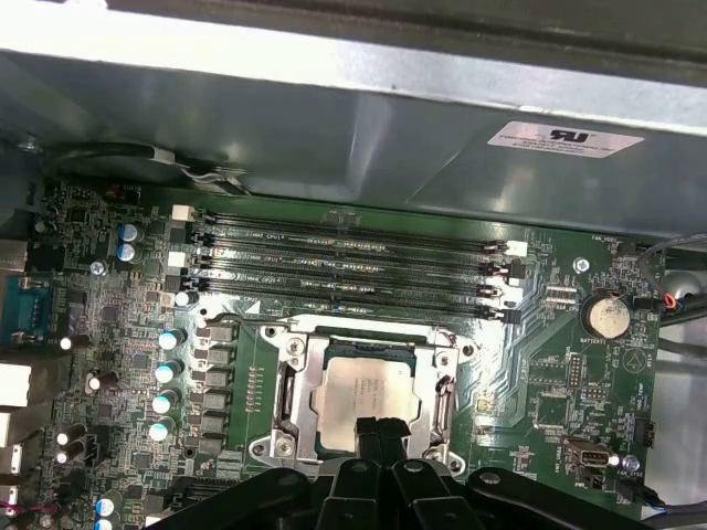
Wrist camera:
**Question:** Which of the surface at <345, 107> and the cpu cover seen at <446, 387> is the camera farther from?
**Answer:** cpu cover seen at <446, 387>

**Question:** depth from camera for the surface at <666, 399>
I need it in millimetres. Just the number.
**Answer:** 230

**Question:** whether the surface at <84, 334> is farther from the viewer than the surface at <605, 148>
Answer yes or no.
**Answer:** Yes

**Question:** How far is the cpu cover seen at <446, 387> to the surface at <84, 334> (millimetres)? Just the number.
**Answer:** 170

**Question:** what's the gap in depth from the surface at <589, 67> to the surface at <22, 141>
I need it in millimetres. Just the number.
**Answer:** 86

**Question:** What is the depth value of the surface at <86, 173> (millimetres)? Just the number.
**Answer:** 192

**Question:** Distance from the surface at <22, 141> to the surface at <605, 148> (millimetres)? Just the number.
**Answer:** 177

